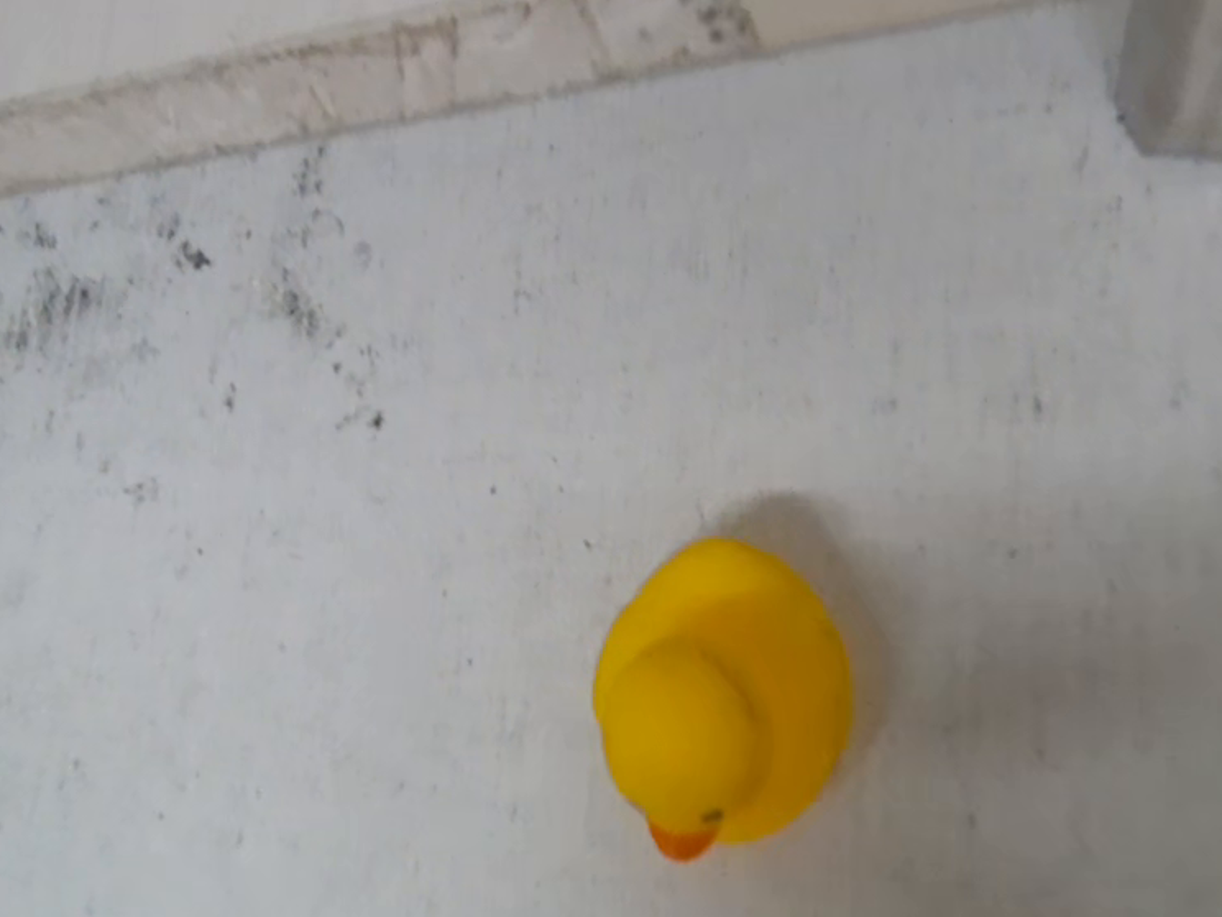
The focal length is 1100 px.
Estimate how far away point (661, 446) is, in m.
0.178
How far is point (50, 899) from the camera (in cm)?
19.9
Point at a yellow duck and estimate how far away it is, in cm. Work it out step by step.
Location: (723, 668)
Endpoints: (644, 584), (801, 813)
Size in the image = √((801 − 644)² + (813 − 584)²) = 278 px
Physical size ≈ 3.5 cm
Depth = focal length × physical size ÷ size in the image = 1100 × 3.5 ÷ 278 = 13.8 cm
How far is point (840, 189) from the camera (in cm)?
17.6
